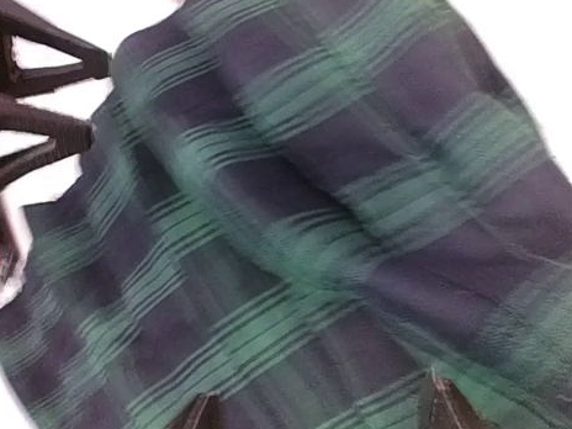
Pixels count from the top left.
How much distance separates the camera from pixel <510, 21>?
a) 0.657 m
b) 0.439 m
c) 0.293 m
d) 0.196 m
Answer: d)
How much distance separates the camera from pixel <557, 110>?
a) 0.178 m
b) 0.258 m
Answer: a)
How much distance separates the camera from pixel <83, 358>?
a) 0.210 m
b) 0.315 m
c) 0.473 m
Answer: b)
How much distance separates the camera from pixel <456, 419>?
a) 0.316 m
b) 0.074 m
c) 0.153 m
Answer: b)
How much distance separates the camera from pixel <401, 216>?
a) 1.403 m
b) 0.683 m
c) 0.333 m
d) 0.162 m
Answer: d)
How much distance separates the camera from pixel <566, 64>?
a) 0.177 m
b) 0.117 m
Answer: a)
